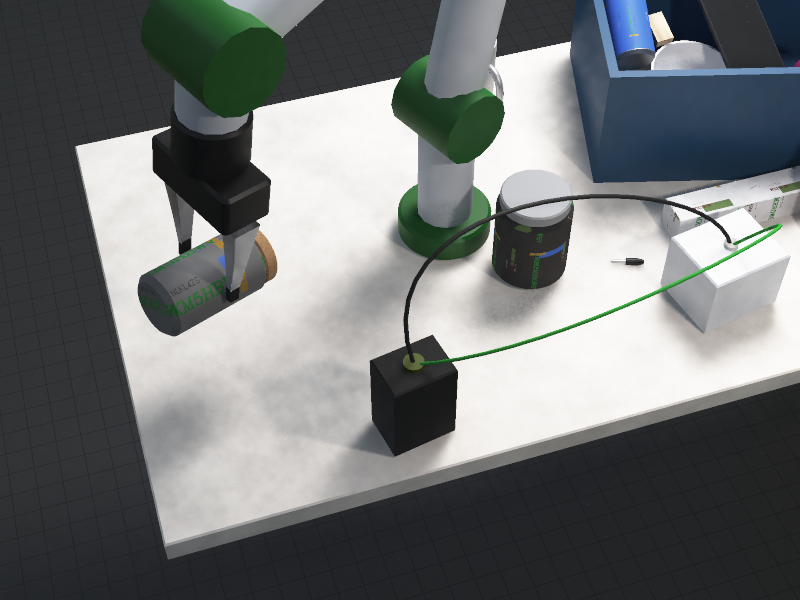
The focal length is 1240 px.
Query: The block seen at (x=660, y=29) or the jar seen at (x=533, y=230): which one is nearer the camera?
Result: jar
Query: Say the depth of pixel (x=127, y=115). Answer in metres.
Result: 2.79
Query: Which object lies further away from the lens, pixel (x=227, y=191) or pixel (x=514, y=272)?
Result: pixel (x=514, y=272)
Query: Is it pixel (x=94, y=28) or pixel (x=640, y=391) that's closer to the camera?
Result: pixel (x=640, y=391)
Query: Tell me how far into the scene pixel (x=652, y=281) sits, measured from the camera. Answer in metres.
Result: 1.47
Query: distance from camera to pixel (x=500, y=41)? Answer in metres.
Result: 2.95
